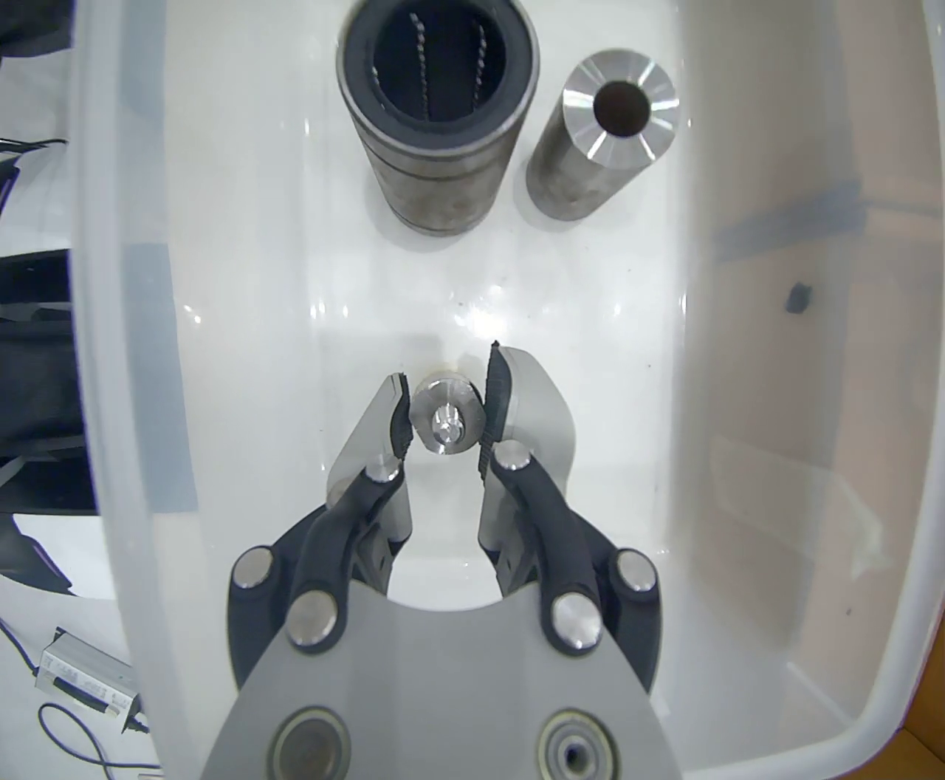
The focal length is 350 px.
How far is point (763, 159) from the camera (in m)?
0.12
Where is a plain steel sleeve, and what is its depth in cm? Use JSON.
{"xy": [599, 146], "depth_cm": 10.5}
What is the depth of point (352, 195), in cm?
15.2
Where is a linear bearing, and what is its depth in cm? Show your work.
Location: (435, 146)
Opposite edges: (351, 118), (525, 118)
Size in pixels = 525 - 351 = 174 px
Actual size ≈ 4.3 cm
Distance = focal length · actual size / size in pixels = 350 · 4.3 / 174 = 8.6 cm
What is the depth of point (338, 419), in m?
0.16
